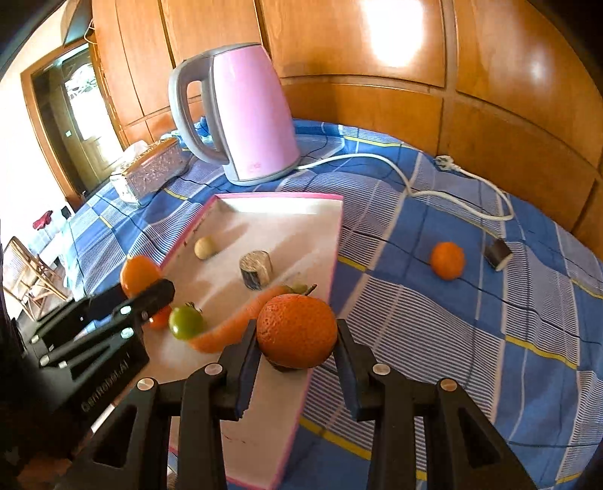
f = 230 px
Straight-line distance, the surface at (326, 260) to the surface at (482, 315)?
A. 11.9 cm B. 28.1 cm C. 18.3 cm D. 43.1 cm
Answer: C. 18.3 cm
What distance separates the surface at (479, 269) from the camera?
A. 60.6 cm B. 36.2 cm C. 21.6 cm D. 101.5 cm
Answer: C. 21.6 cm
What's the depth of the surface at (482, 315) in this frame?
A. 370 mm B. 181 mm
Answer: B. 181 mm
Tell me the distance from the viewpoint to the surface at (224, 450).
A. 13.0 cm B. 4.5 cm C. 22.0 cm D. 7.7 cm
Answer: A. 13.0 cm
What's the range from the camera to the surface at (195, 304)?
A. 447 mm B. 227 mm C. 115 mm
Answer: B. 227 mm
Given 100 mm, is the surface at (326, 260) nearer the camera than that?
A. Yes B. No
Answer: B. No
